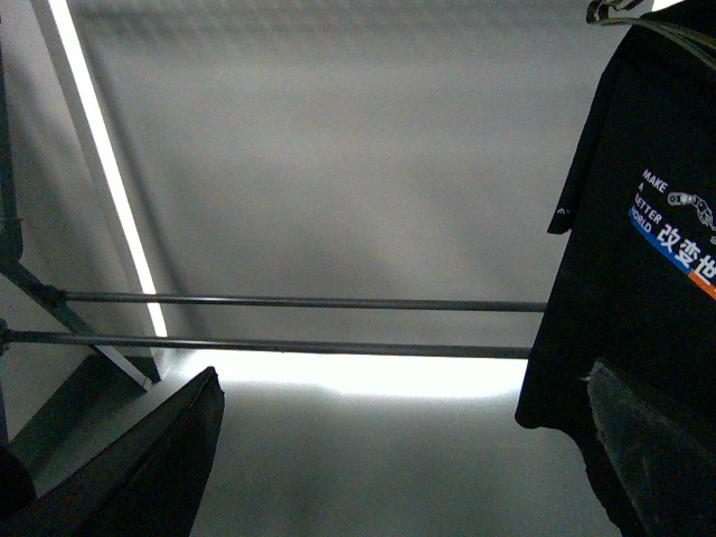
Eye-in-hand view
The difference in camera distance, the black shirt near (x=649, y=224) minus the spot at (x=134, y=500), is 50.1cm.
The 3D distance between the spot at (x=657, y=495) and the black shirt near (x=649, y=224) comes to 59.6cm.
Between the spot at (x=556, y=280) and the spot at (x=165, y=412), the nearer to the camera turns out to be the spot at (x=165, y=412).
Weighing the spot at (x=599, y=161) against the spot at (x=667, y=489) for camera distance, the nearer is the spot at (x=667, y=489).
The segment joining the spot at (x=638, y=418) and the spot at (x=134, y=500) has a length of 8.8cm.
From the spot at (x=599, y=161) to the spot at (x=667, y=489) it is 64.0cm.
The spot at (x=657, y=495) sits 7.7cm from the camera.
